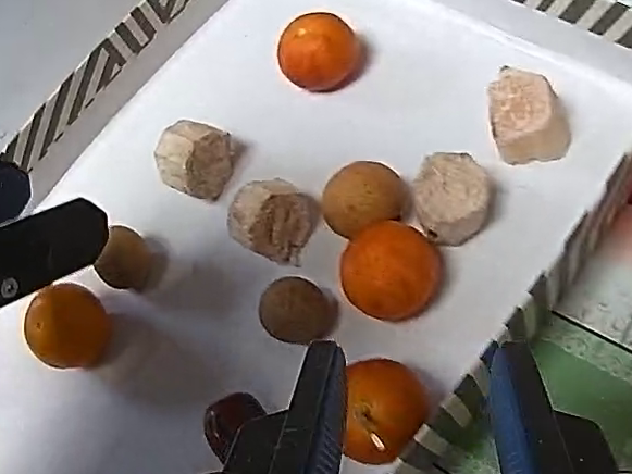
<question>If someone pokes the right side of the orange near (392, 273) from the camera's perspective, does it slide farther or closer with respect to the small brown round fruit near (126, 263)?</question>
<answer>Closer</answer>
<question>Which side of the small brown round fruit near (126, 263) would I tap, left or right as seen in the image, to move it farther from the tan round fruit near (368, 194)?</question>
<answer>Right</answer>
